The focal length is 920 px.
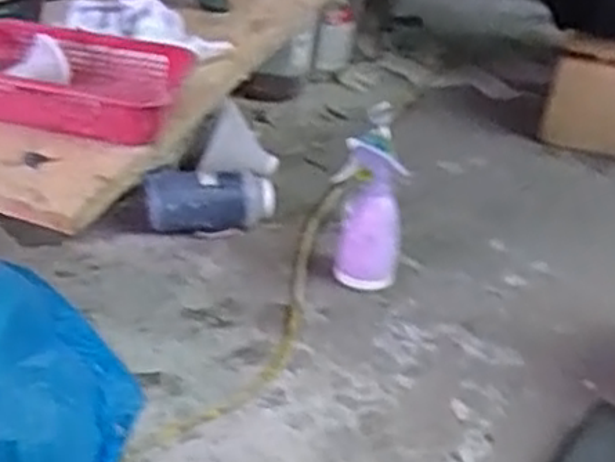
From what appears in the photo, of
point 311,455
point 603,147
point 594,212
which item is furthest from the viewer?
point 603,147

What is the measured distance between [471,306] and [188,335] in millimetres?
404

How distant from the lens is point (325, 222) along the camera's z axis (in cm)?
150.0

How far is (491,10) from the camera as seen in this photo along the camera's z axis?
2.458m

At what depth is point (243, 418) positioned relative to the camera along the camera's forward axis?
1.091m

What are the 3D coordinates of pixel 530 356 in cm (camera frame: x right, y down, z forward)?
(28.3, 16.6, 124.3)

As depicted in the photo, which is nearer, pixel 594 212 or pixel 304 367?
pixel 304 367

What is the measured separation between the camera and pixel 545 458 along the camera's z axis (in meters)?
1.070

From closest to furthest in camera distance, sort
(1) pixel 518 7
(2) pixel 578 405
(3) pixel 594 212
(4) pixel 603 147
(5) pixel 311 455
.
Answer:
(5) pixel 311 455 → (2) pixel 578 405 → (3) pixel 594 212 → (4) pixel 603 147 → (1) pixel 518 7

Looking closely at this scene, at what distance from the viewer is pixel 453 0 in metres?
2.470

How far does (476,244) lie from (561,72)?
46.4 centimetres

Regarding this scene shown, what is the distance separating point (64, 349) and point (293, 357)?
0.304 metres

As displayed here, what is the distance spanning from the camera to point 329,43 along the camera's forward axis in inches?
79.39

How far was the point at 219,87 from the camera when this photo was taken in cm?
98.4

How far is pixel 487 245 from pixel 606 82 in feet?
1.554

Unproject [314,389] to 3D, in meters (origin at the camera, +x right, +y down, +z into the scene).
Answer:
(0.006, 0.198, 1.149)

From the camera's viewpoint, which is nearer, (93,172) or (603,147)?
(93,172)

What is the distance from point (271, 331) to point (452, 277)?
0.314m

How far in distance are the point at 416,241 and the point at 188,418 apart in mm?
552

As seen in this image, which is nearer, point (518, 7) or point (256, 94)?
point (256, 94)

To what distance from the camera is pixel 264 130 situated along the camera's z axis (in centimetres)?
179.3

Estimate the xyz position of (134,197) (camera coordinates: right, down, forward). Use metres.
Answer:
(-0.295, -0.057, 1.555)

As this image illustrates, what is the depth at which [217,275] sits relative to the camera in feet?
4.477
